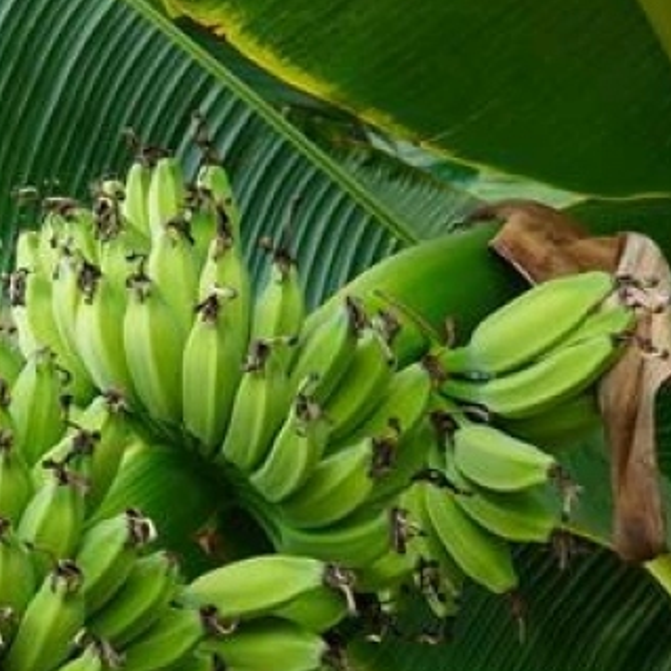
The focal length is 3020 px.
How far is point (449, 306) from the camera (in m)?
1.94
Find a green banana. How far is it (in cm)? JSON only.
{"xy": [539, 379], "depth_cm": 185.9}
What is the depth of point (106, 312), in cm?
185.6
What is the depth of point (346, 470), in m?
1.80
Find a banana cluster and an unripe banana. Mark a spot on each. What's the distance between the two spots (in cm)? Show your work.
Banana cluster: at (324, 379), depth ≈ 182.7 cm
Unripe banana: at (531, 324), depth ≈ 187.6 cm
Difference across the image ≈ 13.5 cm
Depth difference = 187.6 − 182.7 = 4.9 cm
Distance = √(difference across the image² + depth difference²) = √(13.5² + 4.9²) = 14.4 cm
